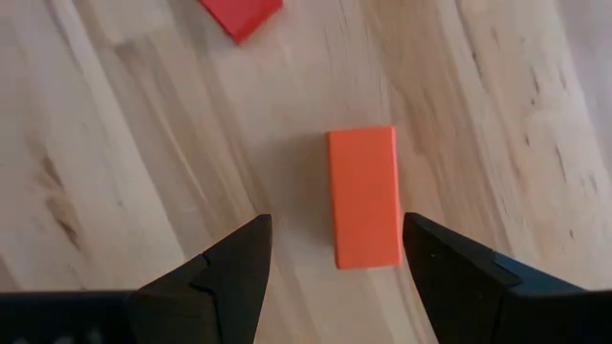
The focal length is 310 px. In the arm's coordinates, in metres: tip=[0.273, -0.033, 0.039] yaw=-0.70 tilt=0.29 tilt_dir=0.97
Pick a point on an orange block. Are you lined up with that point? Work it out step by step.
Orange block: at (363, 197)
Spot straight below the gripper: (339, 213)
Error right in the image ≈ 0.010 m
Error up in the image ≈ 0.007 m
Image right, in the arm's axes = (cos(yaw), sin(yaw)) = (cos(-0.70), sin(-0.70)) = (0.765, -0.644)
Image up, in the arm's axes = (-sin(yaw), cos(yaw)) = (0.644, 0.765)
Move = error right × image right + error up × image up = 0.010 × (0.765, -0.644) + 0.007 × (0.644, 0.765) = (0.012, -0.001) m
Target = tip + move = (0.273, -0.033) + (0.012, -0.001) = (0.285, -0.034) m
Length of the move = √(0.012² + (-0.001)²) = 0.012 m
Lined up (within 0.02 m)? 0.012 < 0.02, so yes
